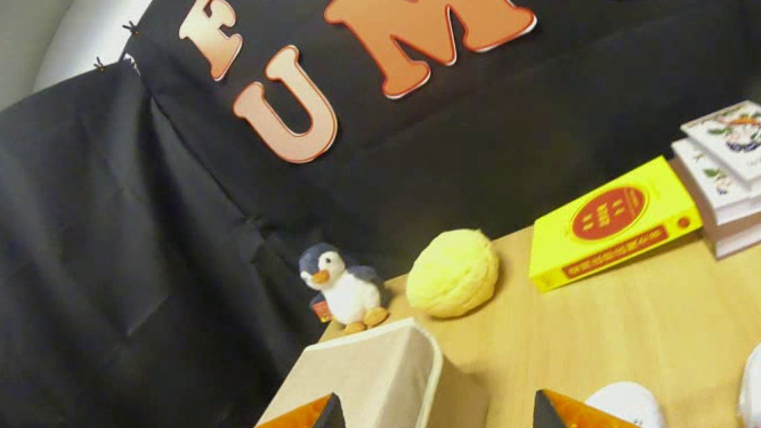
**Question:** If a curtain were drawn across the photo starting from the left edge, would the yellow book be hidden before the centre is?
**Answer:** No

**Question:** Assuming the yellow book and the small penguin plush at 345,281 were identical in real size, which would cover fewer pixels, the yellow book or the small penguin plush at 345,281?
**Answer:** The small penguin plush

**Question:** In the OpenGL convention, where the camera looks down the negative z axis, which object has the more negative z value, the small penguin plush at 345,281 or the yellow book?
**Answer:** The small penguin plush

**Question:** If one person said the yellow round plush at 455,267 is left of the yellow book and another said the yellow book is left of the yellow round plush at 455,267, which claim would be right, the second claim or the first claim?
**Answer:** The first claim

